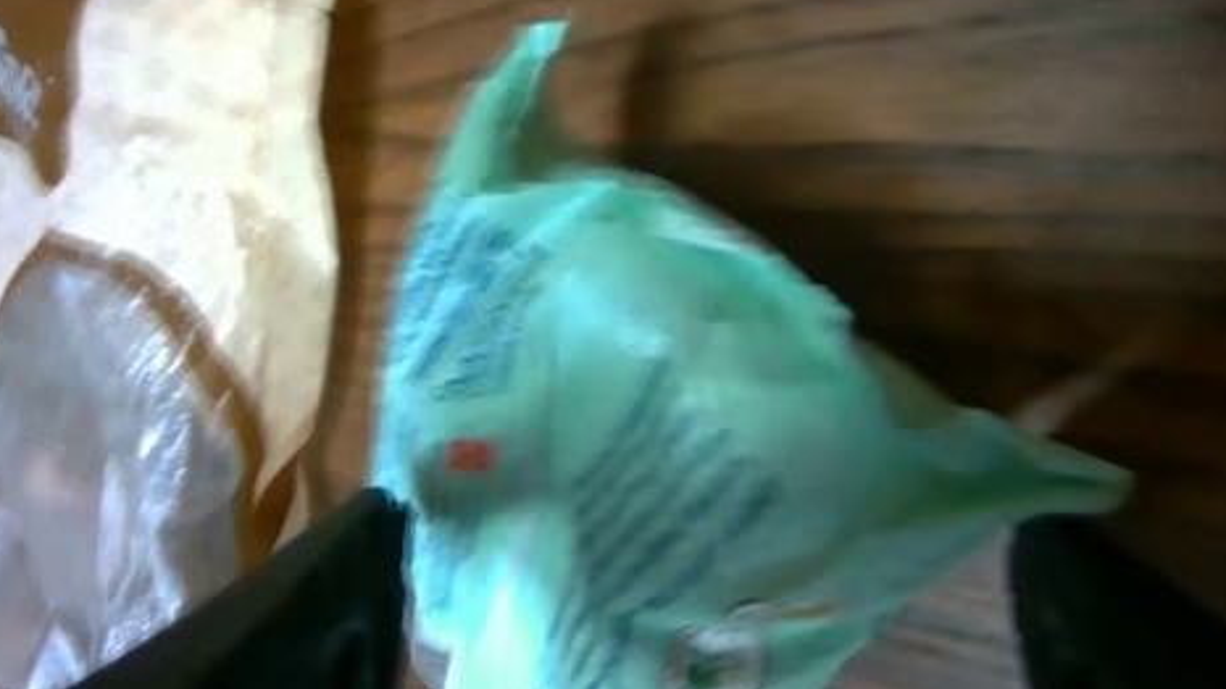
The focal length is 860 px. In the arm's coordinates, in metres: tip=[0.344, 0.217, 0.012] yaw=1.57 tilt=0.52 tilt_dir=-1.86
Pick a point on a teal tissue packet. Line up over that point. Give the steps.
Teal tissue packet: pixel (690, 477)
Spot straight below the gripper: (729, 537)
Gap right in the image ≈ 0.003 m
Gap up in the image ≈ 0.015 m
Image right, in the arm's axes = (cos(yaw), sin(yaw)) = (cos(1.57), sin(1.57)) = (0.001, 1.000)
Image up, in the arm's axes = (-sin(yaw), cos(yaw)) = (-1.000, 0.001)
Move = gap right × image right + gap up × image up = 0.003 × (0.001, 1.000) + 0.015 × (-1.000, 0.001) = (-0.015, 0.003) m
Target = tip + move = (0.344, 0.217) + (-0.015, 0.003) = (0.329, 0.220) m
Length of the move = √((-0.015)² + 0.003²) = 0.015 m
Already lined up (within 0.02 m)? 0.015 < 0.02, so yes
